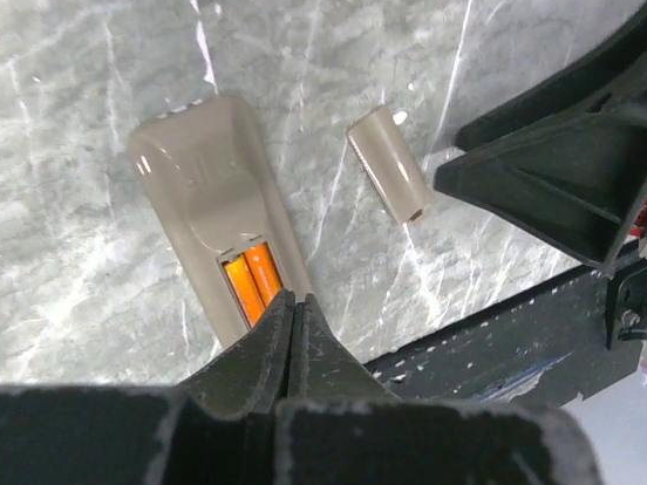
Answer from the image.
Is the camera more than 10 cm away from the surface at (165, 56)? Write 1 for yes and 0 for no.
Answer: 1
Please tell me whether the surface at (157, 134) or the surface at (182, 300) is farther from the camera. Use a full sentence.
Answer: Of the surface at (157, 134) and the surface at (182, 300), the one farther from the camera is the surface at (182, 300).
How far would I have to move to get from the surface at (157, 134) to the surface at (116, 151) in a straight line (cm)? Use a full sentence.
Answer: Between the surface at (157, 134) and the surface at (116, 151), the distance is 2.4 cm.
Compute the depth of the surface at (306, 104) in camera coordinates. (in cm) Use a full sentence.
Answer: The depth of the surface at (306, 104) is 22.0 cm.
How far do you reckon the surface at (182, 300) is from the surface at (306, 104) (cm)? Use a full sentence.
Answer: The surface at (182, 300) and the surface at (306, 104) are 10.3 cm apart.
